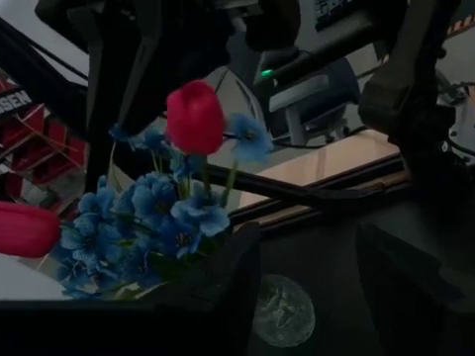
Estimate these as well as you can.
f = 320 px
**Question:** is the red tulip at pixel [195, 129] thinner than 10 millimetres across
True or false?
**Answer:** False.

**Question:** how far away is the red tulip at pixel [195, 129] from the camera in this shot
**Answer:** Around 7.2 inches.

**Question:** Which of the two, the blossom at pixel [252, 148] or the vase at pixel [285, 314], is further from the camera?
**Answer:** The vase.

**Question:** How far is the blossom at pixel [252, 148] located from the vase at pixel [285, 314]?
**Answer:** Around 8.8 inches.

